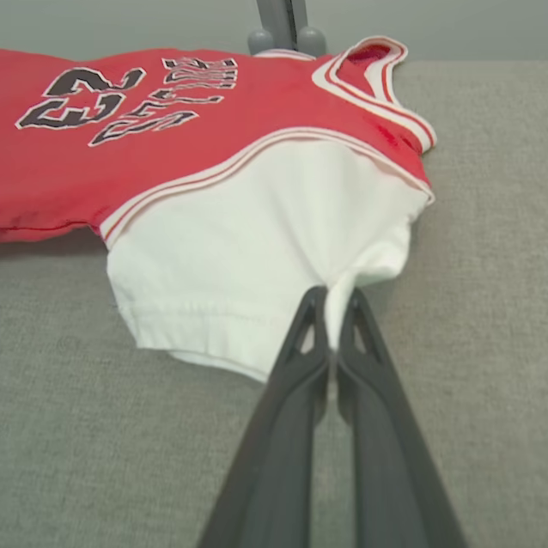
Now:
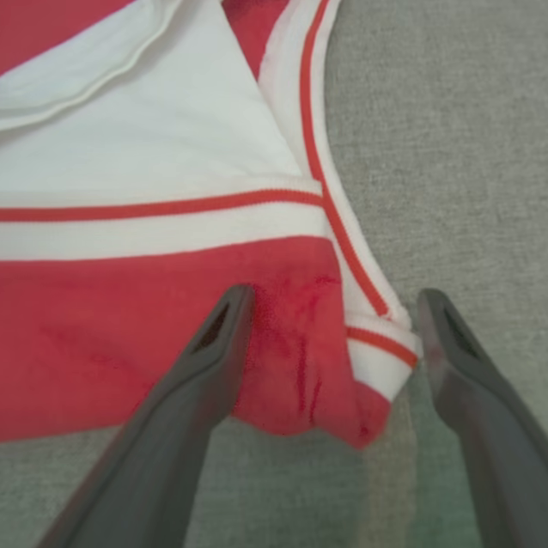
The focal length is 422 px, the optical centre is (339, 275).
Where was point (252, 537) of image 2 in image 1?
[329, 505]
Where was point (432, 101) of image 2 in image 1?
[476, 251]
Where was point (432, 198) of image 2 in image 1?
[468, 313]
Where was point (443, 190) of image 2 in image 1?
[476, 308]
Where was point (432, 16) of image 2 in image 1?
[483, 195]
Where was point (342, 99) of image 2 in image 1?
[417, 242]
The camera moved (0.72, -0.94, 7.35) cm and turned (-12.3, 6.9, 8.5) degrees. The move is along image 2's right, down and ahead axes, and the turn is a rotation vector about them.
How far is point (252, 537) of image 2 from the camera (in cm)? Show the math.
Match in image 1: (329, 505)
Lens distortion: small
With the camera's turn undone = (329, 505) rotated by (12.3, -6.9, -8.5) degrees = (306, 402)
Disparity in y = 402 - 537 = -135 px
Pixels from centre = 402 - 275 = 127 px
Depth = (focal length * move down - pixels from centre * move ahead) / disparity = (422 * (-0.94) - 127 * 7.35) / (-135) = (-396.68 - 933.45) / (-135) = -1330.13 / (-135) = 9.9 cm
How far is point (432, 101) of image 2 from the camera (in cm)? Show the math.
Match in image 1: (476, 251)
Lens distortion: small
With the camera's turn undone = (476, 251) rotated by (12.3, -6.9, -8.5) degrees = (414, 143)
Disparity in y = 143 - 101 = 42 px
Pixels from centre = 143 - 275 = -132 px
Depth = (focal length * move down - pixels from centre * move ahead) / disparity = (422 * (-0.94) - (-132) * 7.35) / 42 = (-396.68 - (-970.2)) / 42 = 573.52 / 42 = 13.7 cm
